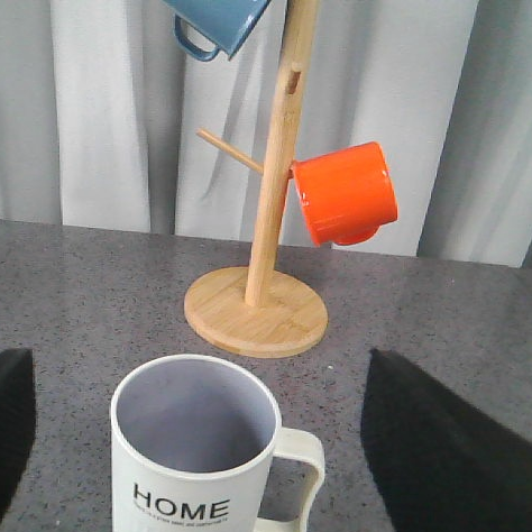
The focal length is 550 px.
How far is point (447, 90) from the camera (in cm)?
53.1
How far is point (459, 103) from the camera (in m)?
0.568
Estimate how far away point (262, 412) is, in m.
0.285
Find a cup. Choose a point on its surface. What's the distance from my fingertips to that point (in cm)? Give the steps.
Where the fingertips would meet: at (213, 408), depth ≈ 11.7 cm
Cup: at (199, 434), depth ≈ 32.3 cm
Ahead = object depth - fingertip depth = 32.3 - 11.7 = 20.6 cm
Right of the fingertips ≈ -0.3 cm
Down from the fingertips ≈ 7.2 cm
Straight-line distance = √(ahead² + right² + down²) = √(20.6² + (-0.3)² + 7.2²) = 21.8 cm
